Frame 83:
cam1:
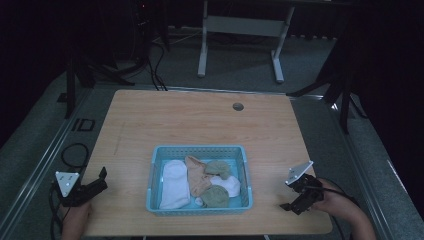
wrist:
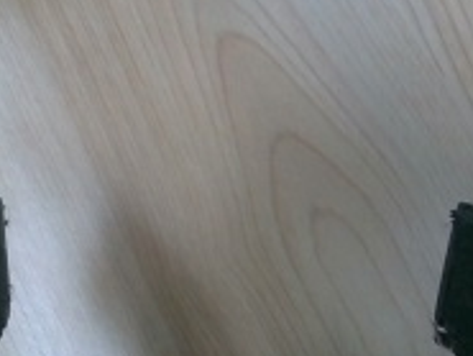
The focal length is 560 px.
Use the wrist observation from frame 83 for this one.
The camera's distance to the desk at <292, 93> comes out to 14.7 centimetres.
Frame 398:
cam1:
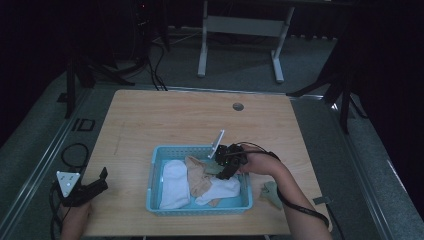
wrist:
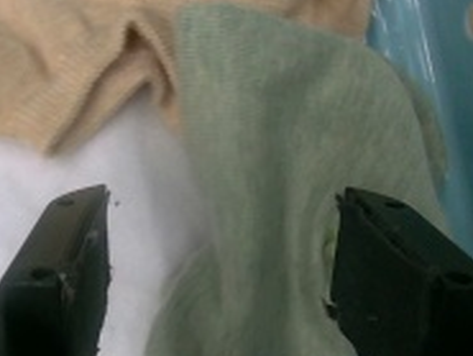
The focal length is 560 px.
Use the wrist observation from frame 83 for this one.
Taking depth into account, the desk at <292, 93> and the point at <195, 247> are 4.7 centimetres apart.
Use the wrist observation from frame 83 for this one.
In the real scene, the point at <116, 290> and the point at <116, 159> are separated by 3.3 centimetres, point to point.
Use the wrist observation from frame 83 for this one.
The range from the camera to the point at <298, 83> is 14.7 centimetres.
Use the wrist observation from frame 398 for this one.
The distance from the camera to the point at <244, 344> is 11.2 centimetres.
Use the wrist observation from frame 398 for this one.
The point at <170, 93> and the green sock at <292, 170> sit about 3.8 centimetres from each other.
